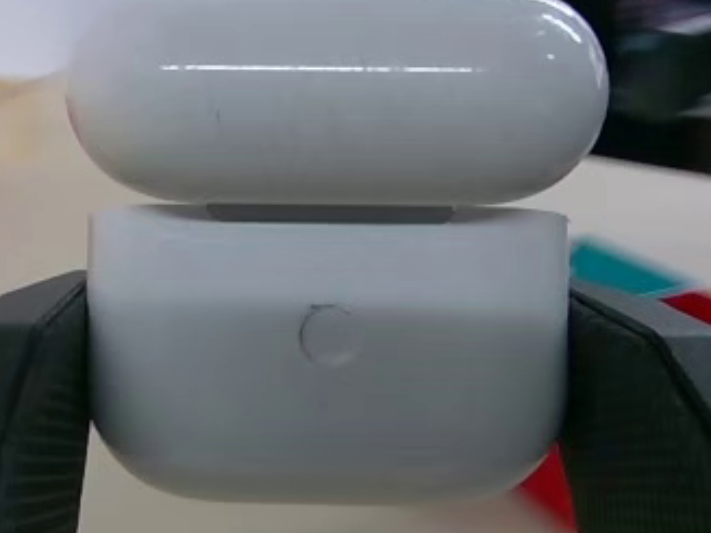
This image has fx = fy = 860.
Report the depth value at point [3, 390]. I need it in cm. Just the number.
6.7
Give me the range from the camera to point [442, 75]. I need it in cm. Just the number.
8.2
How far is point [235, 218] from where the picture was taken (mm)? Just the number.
88
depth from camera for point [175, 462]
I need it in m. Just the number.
0.085
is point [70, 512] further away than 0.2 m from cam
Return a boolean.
False
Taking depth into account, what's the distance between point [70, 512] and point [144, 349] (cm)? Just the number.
1.7
